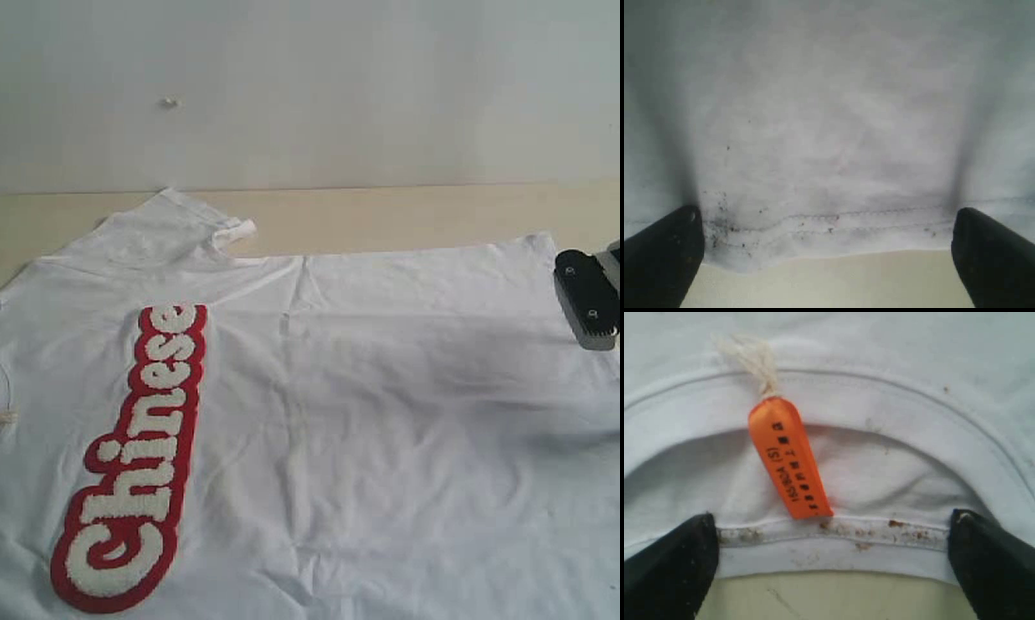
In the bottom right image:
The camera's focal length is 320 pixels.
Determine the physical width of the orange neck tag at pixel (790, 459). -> 1.5 centimetres.
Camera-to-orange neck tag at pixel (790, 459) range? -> 9.7 centimetres.
